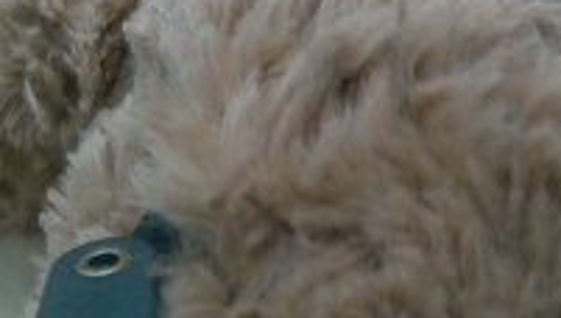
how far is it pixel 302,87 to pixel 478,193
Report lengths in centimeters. 2.8
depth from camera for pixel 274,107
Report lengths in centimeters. 8.4
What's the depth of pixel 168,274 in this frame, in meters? 0.082
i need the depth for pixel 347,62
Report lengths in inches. 3.3
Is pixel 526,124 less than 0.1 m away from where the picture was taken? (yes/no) Yes
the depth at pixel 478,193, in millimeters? 79
